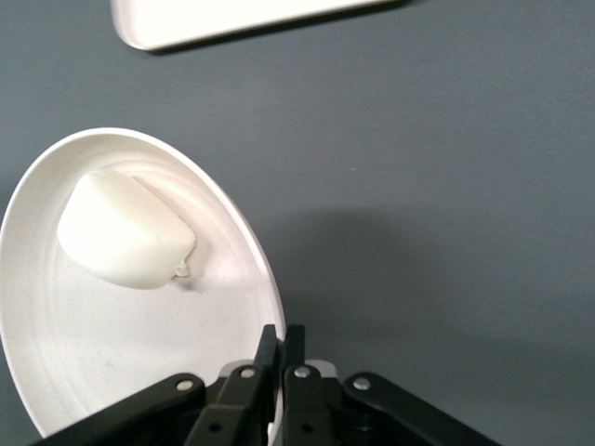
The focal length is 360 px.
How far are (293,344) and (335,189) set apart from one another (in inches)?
7.50

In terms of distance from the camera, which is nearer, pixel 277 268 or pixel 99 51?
pixel 277 268

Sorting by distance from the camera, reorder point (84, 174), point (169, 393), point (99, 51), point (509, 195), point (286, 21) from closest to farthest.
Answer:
point (169, 393), point (84, 174), point (509, 195), point (286, 21), point (99, 51)

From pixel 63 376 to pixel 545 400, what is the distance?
1.120 feet

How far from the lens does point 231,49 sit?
0.328 metres

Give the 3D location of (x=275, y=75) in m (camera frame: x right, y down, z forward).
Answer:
(-0.021, -0.132, 0.318)

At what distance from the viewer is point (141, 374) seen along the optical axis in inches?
7.73

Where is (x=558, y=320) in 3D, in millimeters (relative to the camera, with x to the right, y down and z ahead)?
(200, 74, 275)

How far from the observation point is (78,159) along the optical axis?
0.173m

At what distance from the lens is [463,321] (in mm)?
294

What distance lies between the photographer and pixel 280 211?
0.329 m

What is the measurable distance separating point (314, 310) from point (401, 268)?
0.283ft

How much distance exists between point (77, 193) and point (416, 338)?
10.67 inches

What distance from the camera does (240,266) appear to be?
170mm

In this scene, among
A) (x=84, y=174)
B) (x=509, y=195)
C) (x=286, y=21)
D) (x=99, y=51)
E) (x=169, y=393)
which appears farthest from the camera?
(x=99, y=51)

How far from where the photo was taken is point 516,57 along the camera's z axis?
10.46 inches

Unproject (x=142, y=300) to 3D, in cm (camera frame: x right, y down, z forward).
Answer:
(-8.5, 4.1, 19.4)

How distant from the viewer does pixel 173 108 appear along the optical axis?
34.9 cm

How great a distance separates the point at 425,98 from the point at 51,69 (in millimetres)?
388

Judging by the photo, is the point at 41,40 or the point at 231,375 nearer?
the point at 231,375

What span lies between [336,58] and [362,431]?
0.282 meters

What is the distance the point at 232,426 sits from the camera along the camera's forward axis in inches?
3.46

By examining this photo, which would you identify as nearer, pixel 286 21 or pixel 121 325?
pixel 121 325
